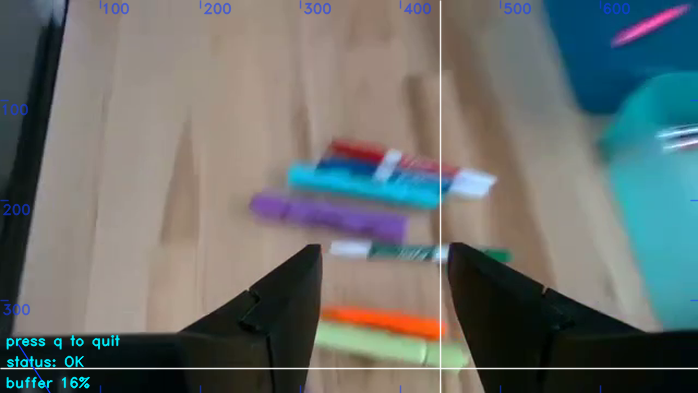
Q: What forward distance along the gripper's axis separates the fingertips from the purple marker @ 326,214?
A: 152mm
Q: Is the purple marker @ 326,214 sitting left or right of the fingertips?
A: Left
